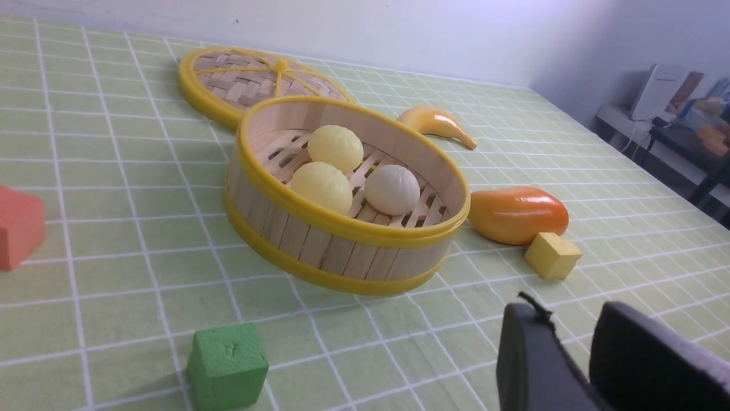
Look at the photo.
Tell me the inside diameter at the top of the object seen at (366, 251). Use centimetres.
20 cm
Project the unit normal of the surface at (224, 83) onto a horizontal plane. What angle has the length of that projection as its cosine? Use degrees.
75°
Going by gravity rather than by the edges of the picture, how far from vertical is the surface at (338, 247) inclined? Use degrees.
1°
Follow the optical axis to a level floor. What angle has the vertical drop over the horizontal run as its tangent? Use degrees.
32°
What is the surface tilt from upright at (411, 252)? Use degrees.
2°
